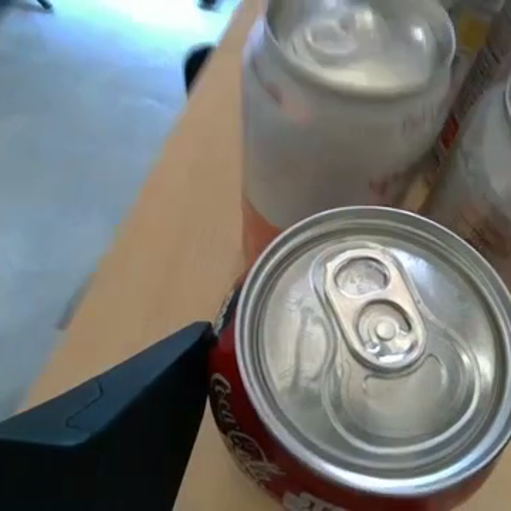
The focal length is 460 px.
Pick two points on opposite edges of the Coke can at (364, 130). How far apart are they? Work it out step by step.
True size ≈ 5.9 cm
Edges: (244, 130), (437, 130)
Apparent size = 437 − 244 = 193 px
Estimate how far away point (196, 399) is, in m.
0.096
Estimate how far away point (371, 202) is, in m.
0.147
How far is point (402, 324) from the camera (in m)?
0.088
